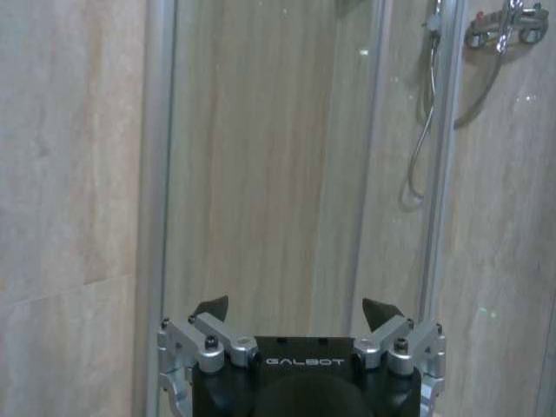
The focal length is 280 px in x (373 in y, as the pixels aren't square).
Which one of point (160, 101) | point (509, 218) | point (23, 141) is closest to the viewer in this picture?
point (23, 141)

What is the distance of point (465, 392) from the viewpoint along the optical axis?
1022 millimetres

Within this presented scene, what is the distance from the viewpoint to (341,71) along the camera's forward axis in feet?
3.926

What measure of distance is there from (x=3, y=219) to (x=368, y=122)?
1.097 meters

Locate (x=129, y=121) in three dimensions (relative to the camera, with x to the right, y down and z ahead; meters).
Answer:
(-0.284, -0.123, 0.522)

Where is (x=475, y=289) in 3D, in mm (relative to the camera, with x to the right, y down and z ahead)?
(677, 210, 996)

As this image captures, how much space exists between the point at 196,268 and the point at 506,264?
3.261ft

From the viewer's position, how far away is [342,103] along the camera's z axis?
3.938 feet

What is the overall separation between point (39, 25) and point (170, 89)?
0.695 feet

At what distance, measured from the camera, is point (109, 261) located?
0.522 m

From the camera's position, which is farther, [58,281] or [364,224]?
[364,224]

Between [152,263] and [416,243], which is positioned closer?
[152,263]

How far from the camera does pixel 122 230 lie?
0.537 m

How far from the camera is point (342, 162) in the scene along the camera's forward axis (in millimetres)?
1206

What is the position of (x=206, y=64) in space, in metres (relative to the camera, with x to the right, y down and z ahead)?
(-0.169, -0.241, 0.627)

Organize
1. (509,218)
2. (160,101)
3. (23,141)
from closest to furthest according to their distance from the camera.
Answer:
(23,141)
(160,101)
(509,218)

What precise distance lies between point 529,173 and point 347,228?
0.614 m

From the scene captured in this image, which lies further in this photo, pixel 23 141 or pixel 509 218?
pixel 509 218

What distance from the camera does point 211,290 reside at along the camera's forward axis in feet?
2.224

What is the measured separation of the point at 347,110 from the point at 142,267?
0.923m

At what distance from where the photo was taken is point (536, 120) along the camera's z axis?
35.94 inches

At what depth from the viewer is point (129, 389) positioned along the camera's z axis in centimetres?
58.3

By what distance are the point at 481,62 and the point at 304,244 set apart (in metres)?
0.773
